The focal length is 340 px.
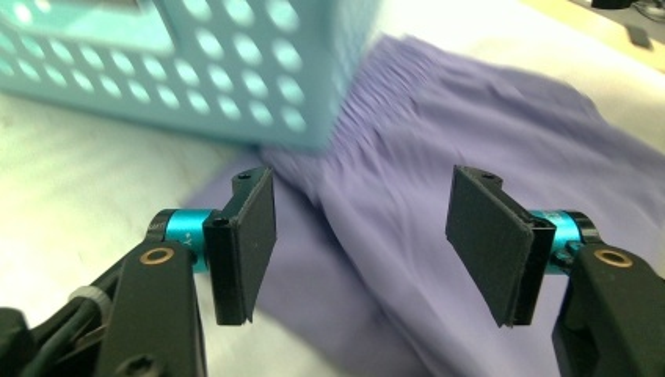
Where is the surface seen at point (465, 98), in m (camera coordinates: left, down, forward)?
(-0.096, -0.065, 0.245)

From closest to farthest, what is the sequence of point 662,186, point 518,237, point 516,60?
point 518,237, point 662,186, point 516,60

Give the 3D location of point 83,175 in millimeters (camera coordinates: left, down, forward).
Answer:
(123, -7, 167)

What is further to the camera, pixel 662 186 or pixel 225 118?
pixel 662 186

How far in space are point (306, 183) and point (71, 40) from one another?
12.4cm

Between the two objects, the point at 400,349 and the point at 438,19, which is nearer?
the point at 400,349

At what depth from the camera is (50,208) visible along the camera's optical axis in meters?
0.155

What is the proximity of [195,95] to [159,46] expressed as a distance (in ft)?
0.091

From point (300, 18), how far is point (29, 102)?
176mm

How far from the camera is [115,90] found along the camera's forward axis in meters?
0.172

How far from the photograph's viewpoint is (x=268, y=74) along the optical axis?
0.467 ft

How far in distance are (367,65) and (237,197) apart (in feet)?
0.658

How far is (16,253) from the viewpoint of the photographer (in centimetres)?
14.2

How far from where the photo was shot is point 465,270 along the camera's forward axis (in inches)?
6.36

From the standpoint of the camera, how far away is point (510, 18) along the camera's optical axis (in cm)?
33.6

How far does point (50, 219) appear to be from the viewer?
0.499ft

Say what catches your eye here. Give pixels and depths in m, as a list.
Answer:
- basket [179,63]: 0.150 m
- cloth [406,181]: 0.191 m

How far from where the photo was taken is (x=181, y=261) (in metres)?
0.066
